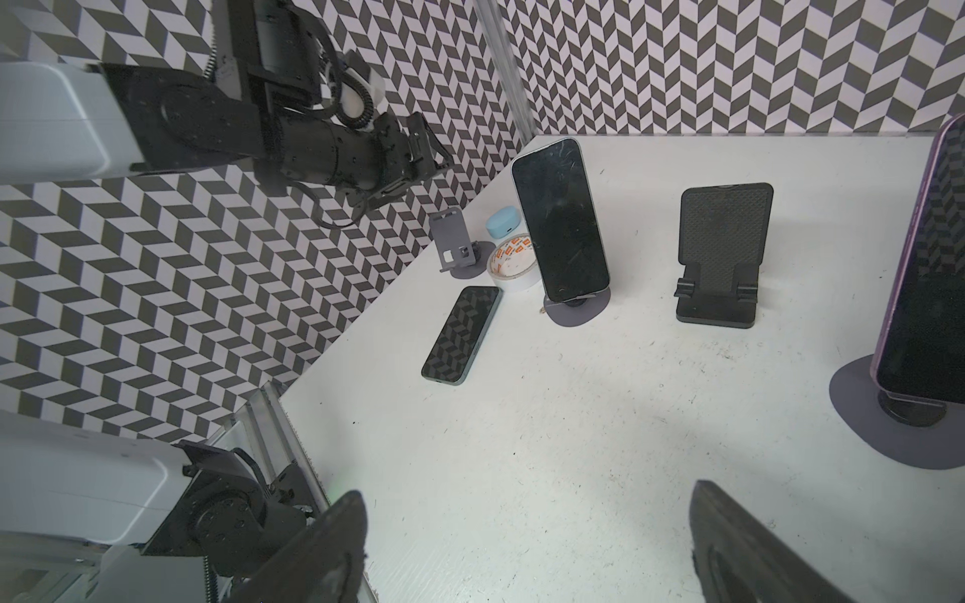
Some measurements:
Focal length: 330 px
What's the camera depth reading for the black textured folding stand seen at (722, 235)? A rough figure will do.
12 inches

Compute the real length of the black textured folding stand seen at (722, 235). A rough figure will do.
5 inches

